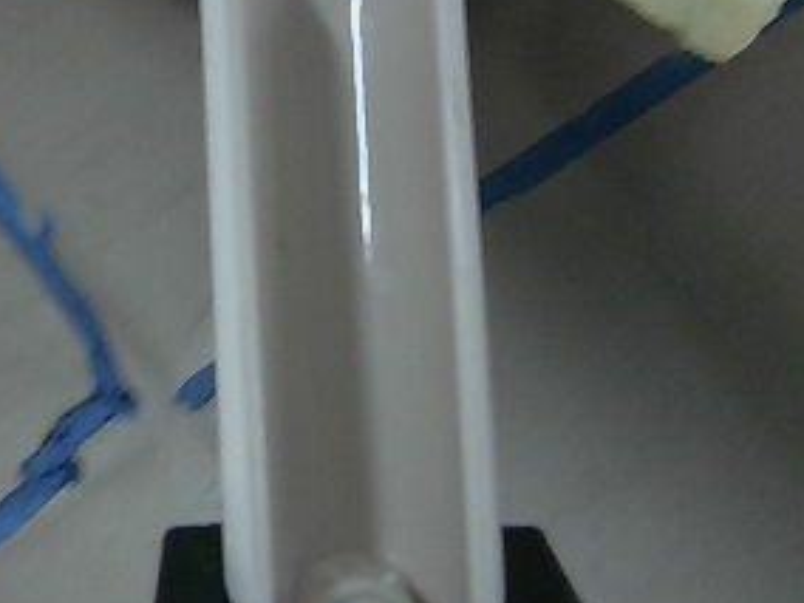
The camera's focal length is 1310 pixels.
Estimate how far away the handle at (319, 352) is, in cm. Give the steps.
Real size ≈ 2.9 cm
Opposite edges: (218, 356), (484, 347)
Size in the image = √((484 - 218)² + (356 - 347)²) = 266 px
Distance = focal length · real size / size in the image = 1310 · 2.9 / 266 = 14.3 cm
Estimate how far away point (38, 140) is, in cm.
36.2
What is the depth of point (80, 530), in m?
0.376
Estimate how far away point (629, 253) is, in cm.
37.0
